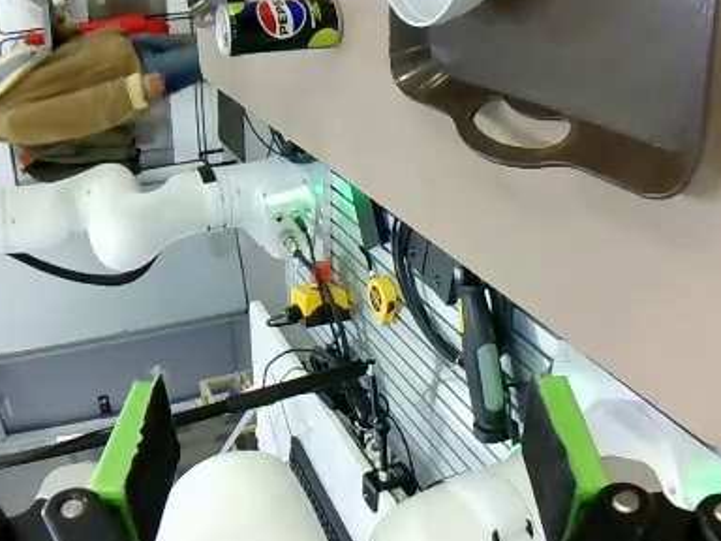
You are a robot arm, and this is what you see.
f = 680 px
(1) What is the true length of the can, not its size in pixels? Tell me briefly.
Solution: close to 12.1 cm
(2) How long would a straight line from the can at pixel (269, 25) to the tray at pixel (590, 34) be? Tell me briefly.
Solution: Best guess: 34.7 cm.
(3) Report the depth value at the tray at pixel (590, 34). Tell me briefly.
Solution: 34.5 cm from the camera.
